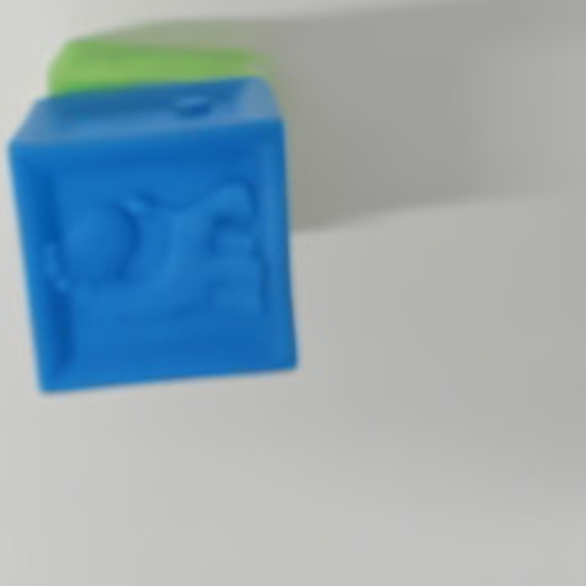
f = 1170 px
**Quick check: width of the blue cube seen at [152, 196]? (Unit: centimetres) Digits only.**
5.2

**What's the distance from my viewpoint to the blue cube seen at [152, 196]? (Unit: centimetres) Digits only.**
23.3

